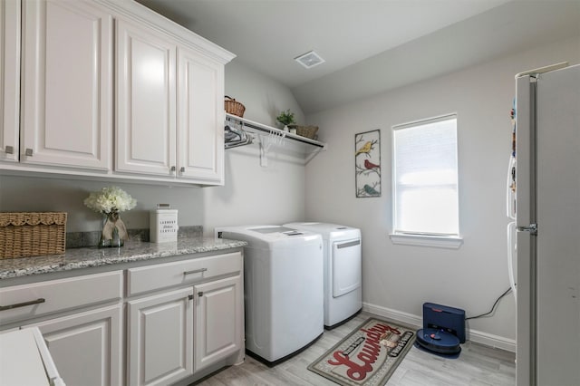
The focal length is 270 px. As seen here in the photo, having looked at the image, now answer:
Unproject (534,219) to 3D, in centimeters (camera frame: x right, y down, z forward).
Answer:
(103, 11, 114)

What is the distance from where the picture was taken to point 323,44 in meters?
2.42

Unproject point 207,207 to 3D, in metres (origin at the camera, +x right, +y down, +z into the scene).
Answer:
(-0.76, 0.14, 2.46)

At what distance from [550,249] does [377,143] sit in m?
2.03

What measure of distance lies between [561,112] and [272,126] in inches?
96.4

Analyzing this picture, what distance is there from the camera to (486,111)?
234 cm

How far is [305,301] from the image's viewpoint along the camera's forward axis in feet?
7.21

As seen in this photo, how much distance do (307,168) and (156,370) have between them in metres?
2.63

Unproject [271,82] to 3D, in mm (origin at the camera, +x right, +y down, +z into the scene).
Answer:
(-212, -1258, 3084)

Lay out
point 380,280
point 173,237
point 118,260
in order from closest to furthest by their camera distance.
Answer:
point 118,260 < point 173,237 < point 380,280

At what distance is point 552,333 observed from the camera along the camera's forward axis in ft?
3.55

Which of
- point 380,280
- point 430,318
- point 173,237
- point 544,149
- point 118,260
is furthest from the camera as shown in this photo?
point 380,280

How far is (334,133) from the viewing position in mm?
3328

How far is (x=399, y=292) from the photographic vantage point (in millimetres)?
2791

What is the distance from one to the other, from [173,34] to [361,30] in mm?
1453

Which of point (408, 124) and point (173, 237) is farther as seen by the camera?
point (408, 124)

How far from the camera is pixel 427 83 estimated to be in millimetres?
2656

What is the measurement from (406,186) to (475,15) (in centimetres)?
149

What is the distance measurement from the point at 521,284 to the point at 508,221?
52.6 inches

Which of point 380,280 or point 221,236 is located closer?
point 221,236

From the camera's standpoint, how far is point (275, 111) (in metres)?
3.16

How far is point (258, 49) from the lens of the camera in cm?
250

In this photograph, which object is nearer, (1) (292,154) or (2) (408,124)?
(2) (408,124)
